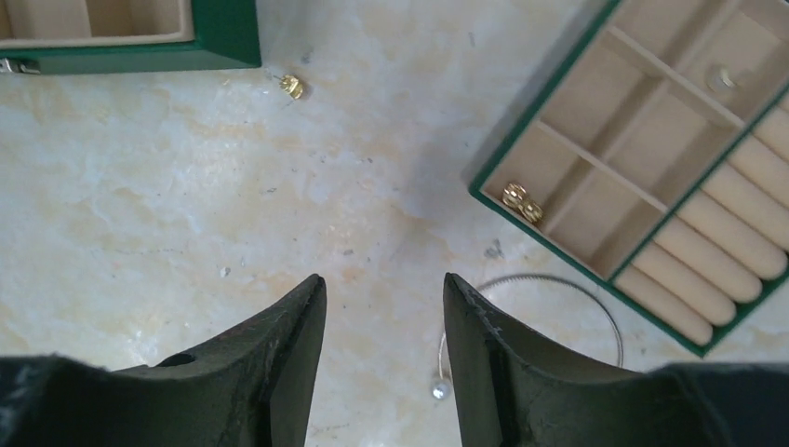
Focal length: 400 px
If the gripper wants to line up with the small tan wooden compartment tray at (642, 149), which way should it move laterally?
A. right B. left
A
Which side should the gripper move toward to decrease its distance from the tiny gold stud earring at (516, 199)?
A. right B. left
A
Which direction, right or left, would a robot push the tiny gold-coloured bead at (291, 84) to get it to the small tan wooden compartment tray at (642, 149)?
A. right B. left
A
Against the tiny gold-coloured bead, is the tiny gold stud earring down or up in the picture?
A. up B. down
B
